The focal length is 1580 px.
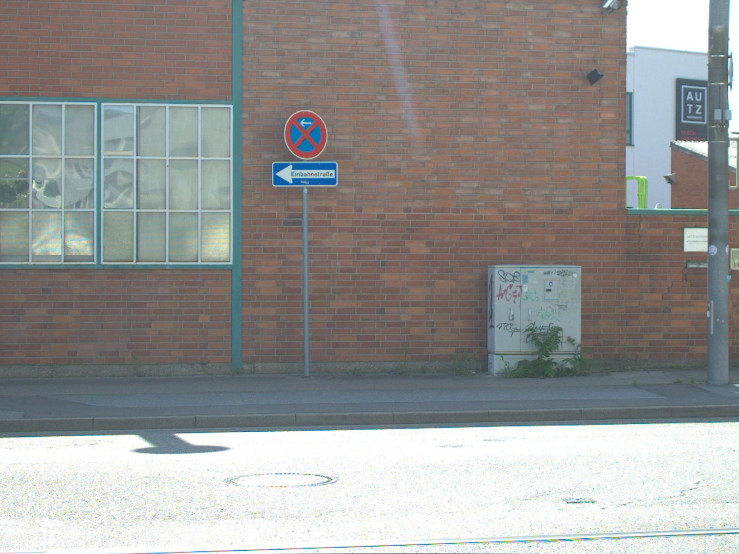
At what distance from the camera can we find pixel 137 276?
19.4 meters

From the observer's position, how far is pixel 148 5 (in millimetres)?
19327

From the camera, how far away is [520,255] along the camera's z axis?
20076 mm

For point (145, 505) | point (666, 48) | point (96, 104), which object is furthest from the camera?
point (666, 48)

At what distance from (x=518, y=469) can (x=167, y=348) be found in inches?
329

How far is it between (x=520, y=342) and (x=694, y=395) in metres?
2.55

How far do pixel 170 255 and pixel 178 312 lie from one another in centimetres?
70

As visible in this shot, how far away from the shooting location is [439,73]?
783 inches

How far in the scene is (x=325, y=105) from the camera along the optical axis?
64.1ft

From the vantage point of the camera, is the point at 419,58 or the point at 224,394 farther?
the point at 419,58

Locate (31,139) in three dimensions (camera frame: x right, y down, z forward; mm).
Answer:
(-4084, -1649, 19162)

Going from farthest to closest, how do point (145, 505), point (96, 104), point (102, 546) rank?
point (96, 104), point (145, 505), point (102, 546)

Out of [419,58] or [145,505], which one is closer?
[145,505]

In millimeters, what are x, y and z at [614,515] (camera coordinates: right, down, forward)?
(1481, 1432, 9527)

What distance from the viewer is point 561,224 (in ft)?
66.2

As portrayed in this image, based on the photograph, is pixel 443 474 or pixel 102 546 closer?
pixel 102 546

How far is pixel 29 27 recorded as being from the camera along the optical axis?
62.8 ft

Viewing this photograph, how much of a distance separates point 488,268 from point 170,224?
403 centimetres

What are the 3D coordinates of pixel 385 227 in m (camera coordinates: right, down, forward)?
(0.20, -0.62, 19.77)

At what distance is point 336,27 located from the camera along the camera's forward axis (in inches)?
774

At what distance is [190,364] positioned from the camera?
767 inches

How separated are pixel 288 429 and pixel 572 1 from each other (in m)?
7.45

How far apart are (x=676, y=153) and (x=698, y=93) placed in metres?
2.86
